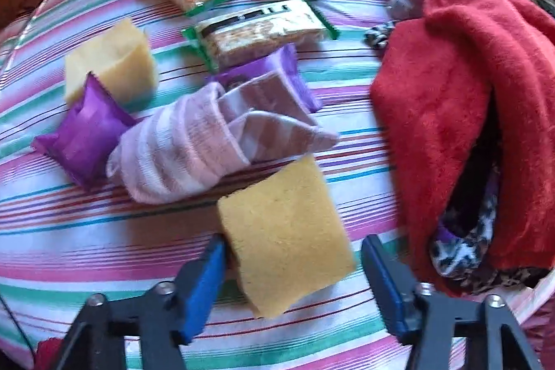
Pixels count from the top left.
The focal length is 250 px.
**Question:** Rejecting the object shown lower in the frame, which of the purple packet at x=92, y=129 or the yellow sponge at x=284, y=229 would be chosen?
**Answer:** the purple packet

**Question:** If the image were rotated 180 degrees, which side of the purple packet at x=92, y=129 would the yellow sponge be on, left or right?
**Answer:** left

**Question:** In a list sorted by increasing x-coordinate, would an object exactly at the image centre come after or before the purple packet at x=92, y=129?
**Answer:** after

